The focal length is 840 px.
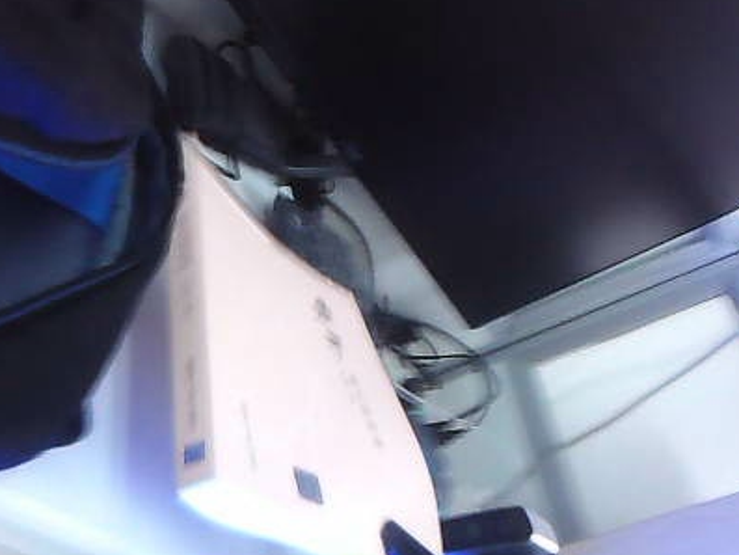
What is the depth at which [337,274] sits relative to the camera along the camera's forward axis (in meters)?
0.717

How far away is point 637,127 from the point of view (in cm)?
67.9

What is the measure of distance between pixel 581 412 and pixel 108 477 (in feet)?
2.333

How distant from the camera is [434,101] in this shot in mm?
641

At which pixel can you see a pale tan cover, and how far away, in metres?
[280, 369], 0.387 metres

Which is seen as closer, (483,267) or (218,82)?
(218,82)

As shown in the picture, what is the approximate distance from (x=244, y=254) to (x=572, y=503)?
638 mm

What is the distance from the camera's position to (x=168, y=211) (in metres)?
0.311

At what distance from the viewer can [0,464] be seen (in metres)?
0.226

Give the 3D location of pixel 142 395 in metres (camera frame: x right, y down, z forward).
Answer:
(-0.116, 0.060, 0.424)

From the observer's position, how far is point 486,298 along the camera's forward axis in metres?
0.820

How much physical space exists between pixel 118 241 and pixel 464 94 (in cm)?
39.5

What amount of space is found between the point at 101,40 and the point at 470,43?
0.394 m

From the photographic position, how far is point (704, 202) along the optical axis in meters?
0.748

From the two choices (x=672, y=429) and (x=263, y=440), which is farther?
(x=672, y=429)

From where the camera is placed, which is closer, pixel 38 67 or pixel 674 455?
pixel 38 67

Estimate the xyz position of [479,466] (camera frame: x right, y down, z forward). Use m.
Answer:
(0.124, 0.213, 0.948)

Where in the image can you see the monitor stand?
[309,161]

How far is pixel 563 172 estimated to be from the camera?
0.706 metres
